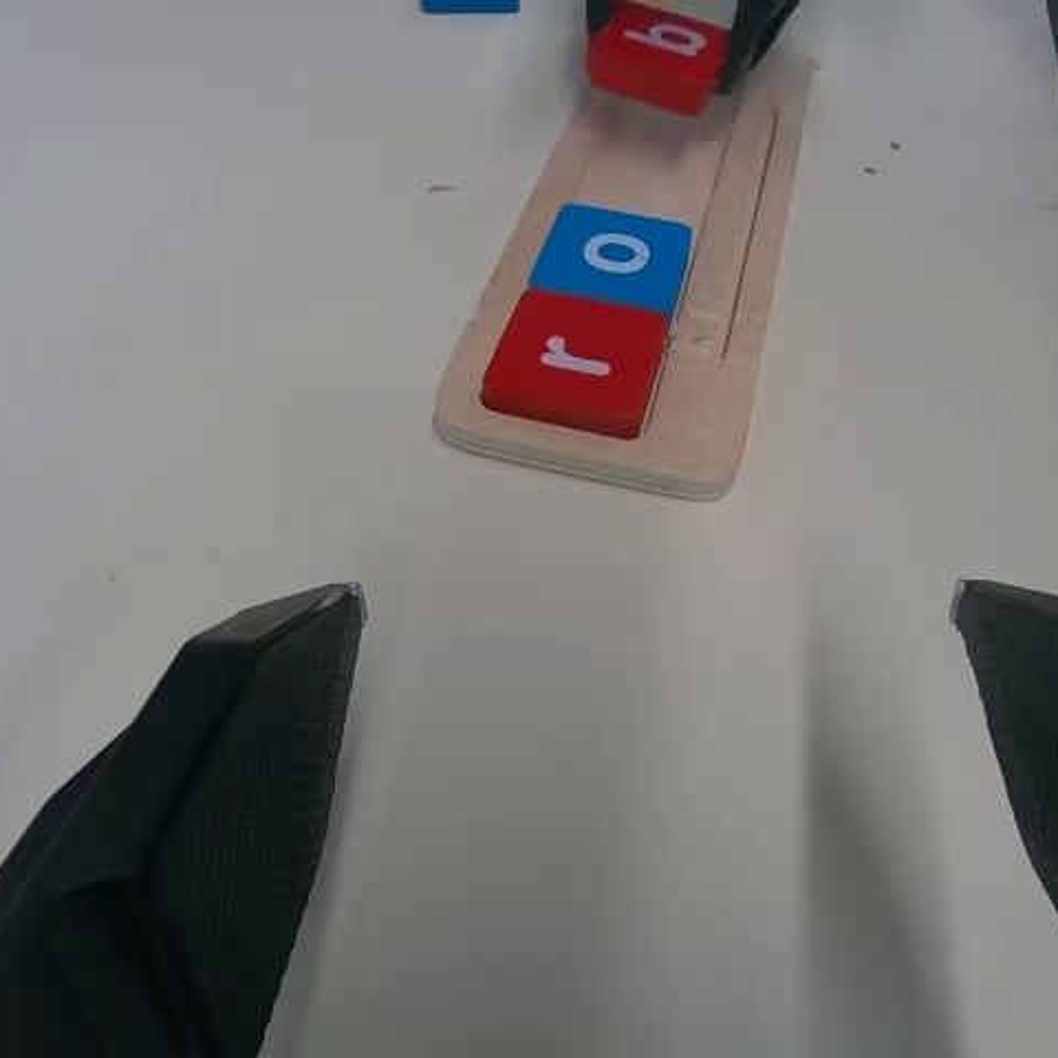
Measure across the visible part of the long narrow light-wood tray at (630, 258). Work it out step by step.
Actual span ≈ 5.9 cm
Edge pixels: (511, 236), (774, 285)
Span in pixels = √((774 - 511)² + (285 - 236)²) = 268 px
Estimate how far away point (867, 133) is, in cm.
23.8
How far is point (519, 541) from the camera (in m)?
0.156
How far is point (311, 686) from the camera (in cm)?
8.7
